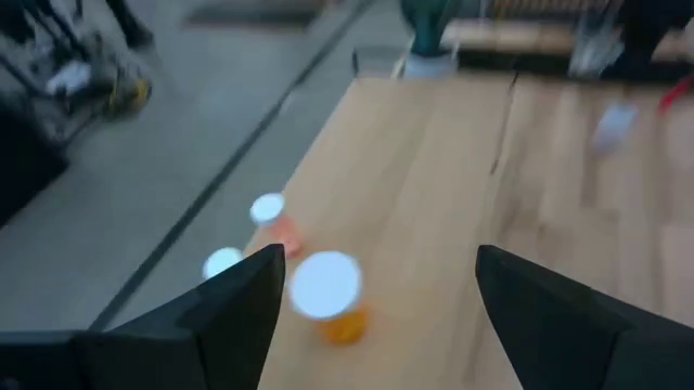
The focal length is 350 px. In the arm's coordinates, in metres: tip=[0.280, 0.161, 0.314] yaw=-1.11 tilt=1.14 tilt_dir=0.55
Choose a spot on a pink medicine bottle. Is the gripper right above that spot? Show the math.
Pink medicine bottle: at (268, 216)
Where the gripper would land: below the image
Error right in the image ≈ -0.089 m
Error up in the image ≈ 0.111 m
Image right, in the arm's axes = (cos(yaw), sin(yaw)) = (cos(-1.11), sin(-1.11)) = (0.445, -0.896)
Image up, in the arm's axes = (-sin(yaw), cos(yaw)) = (0.896, 0.445)
Move = error right × image right + error up × image up = -0.089 × (0.445, -0.896) + 0.111 × (0.896, 0.445) = (0.060, 0.129) m
Goal = tip + move = (0.280, 0.161) + (0.060, 0.129) = (0.340, 0.290) m
Length of the move = √(0.060² + 0.129²) = 0.142 m
Lined up (within 0.02 m)? 0.142 ≥ 0.02, so no
